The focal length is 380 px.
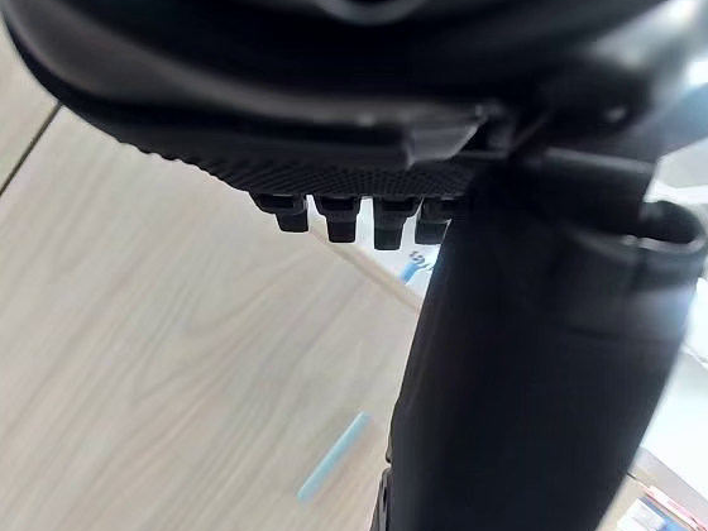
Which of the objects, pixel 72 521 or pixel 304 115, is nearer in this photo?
pixel 304 115

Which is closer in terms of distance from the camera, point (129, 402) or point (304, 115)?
point (304, 115)

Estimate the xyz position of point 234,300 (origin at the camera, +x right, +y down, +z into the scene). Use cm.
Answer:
(-13.2, 3.9, 42.1)

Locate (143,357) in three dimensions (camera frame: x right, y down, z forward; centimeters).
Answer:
(-22.6, 9.9, 41.0)

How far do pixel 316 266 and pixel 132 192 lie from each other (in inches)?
7.81

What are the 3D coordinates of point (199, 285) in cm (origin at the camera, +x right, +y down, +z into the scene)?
(-16.7, 2.1, 41.3)

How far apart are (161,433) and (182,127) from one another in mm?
462

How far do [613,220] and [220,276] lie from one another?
1.348 ft

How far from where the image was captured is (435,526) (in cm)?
5.9

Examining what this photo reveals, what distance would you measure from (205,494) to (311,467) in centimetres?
12.4

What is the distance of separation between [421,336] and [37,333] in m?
0.467

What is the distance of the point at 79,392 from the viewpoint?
1.317 ft

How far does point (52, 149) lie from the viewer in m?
0.365

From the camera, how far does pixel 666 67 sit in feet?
0.133

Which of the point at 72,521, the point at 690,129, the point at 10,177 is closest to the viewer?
the point at 690,129

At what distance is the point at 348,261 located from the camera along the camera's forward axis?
0.443 meters

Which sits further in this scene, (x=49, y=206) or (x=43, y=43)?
(x=49, y=206)

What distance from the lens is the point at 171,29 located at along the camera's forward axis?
0.044 meters

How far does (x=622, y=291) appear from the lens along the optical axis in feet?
0.145

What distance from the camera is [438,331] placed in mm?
60

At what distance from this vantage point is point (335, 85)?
1.78 inches

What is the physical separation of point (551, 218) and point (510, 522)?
45mm

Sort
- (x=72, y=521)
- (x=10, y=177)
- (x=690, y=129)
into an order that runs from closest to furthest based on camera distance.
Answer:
(x=690, y=129)
(x=10, y=177)
(x=72, y=521)
